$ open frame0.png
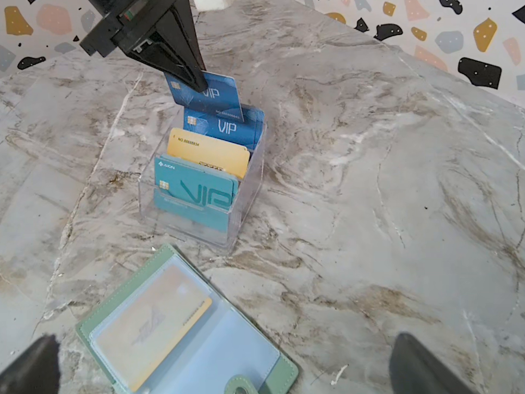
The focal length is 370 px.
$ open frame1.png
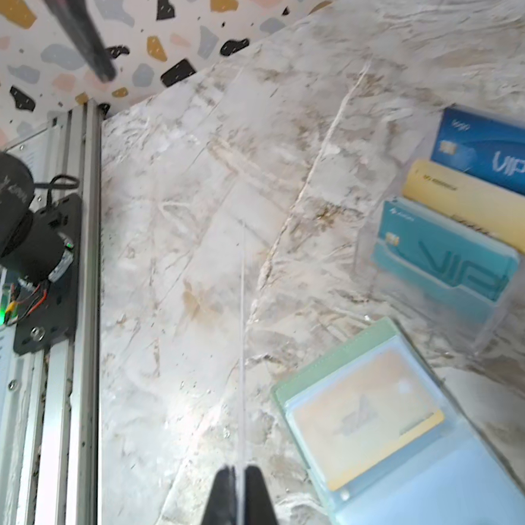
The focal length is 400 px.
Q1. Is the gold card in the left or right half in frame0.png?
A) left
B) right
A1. A)

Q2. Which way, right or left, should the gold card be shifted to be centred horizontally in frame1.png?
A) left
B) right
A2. A)

